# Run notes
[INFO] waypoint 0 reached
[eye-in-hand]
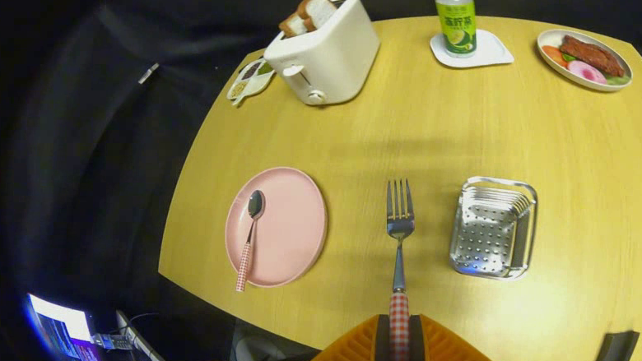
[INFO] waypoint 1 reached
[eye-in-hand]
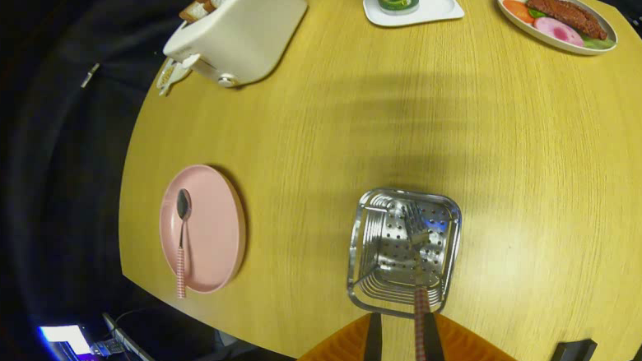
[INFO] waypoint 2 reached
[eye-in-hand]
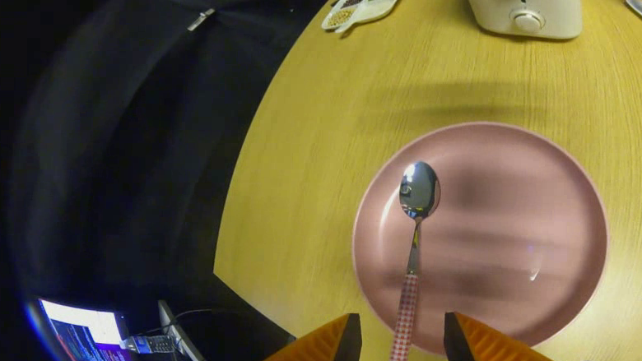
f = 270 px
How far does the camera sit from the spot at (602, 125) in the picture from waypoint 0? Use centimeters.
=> ~23.4 centimeters
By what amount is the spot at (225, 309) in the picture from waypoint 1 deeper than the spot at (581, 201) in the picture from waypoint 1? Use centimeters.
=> ~18.7 centimeters
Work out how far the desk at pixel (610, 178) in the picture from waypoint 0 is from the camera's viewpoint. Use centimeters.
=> ~20.7 centimeters
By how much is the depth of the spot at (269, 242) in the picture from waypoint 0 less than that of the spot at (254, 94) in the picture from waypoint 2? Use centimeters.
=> 37.5 centimeters
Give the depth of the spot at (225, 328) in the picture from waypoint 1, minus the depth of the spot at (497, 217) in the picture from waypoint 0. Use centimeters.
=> 11.5 centimeters
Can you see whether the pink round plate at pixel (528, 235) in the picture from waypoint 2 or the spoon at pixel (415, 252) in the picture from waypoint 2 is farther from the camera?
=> the spoon
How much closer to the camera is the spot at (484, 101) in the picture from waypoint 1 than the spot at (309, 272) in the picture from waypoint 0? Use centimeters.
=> 12.7 centimeters
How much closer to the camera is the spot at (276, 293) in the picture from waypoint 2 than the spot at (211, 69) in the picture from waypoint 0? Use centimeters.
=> 69.1 centimeters
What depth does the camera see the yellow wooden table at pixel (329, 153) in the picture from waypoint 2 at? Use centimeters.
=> ~34.3 centimeters
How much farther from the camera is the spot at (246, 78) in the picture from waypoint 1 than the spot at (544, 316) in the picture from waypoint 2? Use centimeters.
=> 27.3 centimeters
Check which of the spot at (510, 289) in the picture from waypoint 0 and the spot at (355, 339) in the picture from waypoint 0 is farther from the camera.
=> the spot at (510, 289) in the picture from waypoint 0
